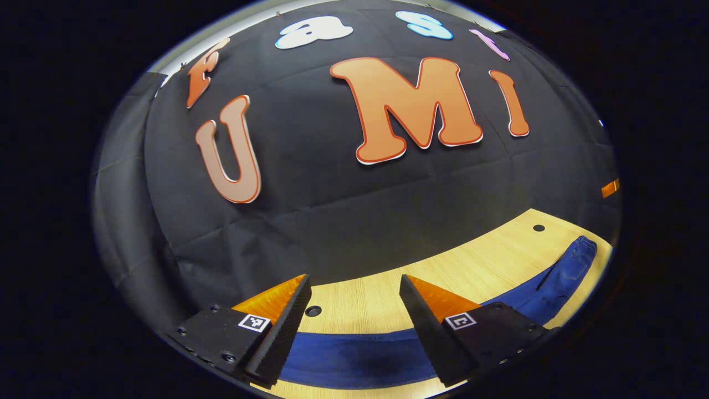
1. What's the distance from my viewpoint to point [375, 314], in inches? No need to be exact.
Roughly 9 inches.
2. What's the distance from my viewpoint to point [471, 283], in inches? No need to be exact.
Roughly 9 inches.
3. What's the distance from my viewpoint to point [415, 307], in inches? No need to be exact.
Roughly 4 inches.
